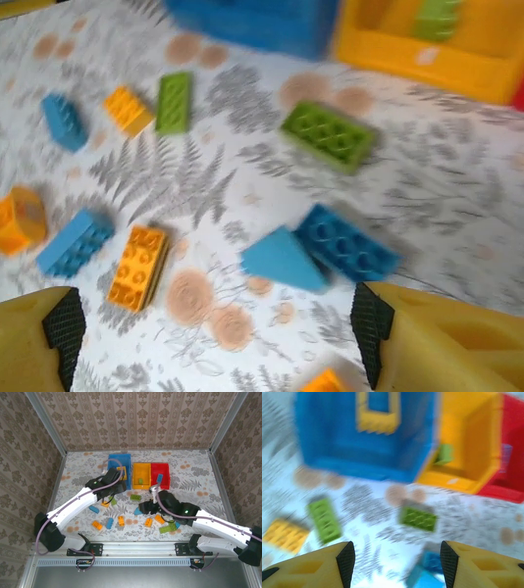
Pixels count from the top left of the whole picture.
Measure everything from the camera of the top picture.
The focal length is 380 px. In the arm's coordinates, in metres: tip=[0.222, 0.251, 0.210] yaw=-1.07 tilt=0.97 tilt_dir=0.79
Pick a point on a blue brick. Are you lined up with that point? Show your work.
Blue brick: at (347, 242)
Spot straight below the gripper: (327, 332)
Error right in the picture ≈ 0.024 m
Error up in the picture ≈ 0.053 m
Picture right, in the arm's axes = (cos(yaw), sin(yaw)) = (cos(-1.07), sin(-1.07)) = (0.480, -0.877)
Picture up, in the arm's axes = (-sin(yaw), cos(yaw)) = (0.877, 0.480)
Move = error right × picture right + error up × picture up = 0.024 × (0.480, -0.877) + 0.053 × (0.877, 0.480) = (0.058, 0.004) m
New position = tip + move = (0.222, 0.251) + (0.058, 0.004) = (0.280, 0.255) m
Length of the move = √(0.058² + 0.004²) = 0.058 m
Lined up (within 0.02 m)? 0.058 ≥ 0.02, so no
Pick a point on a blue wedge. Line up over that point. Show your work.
Blue wedge: at (281, 260)
Spot straight below the gripper: (327, 332)
Error right in the picture ≈ -0.019 m
Error up in the picture ≈ 0.044 m
Picture right, in the arm's axes = (cos(yaw), sin(yaw)) = (cos(-1.07), sin(-1.07)) = (0.480, -0.877)
Picture up, in the arm's axes = (-sin(yaw), cos(yaw)) = (0.877, 0.480)
Move = error right × picture right + error up × picture up = -0.019 × (0.480, -0.877) + 0.044 × (0.877, 0.480) = (0.029, 0.038) m
New position = tip + move = (0.222, 0.251) + (0.029, 0.038) = (0.251, 0.289) m
Length of the move = √(0.029² + 0.038²) = 0.048 m
Lined up before the move (within 0.02 m)? 0.048 ≥ 0.02, so no
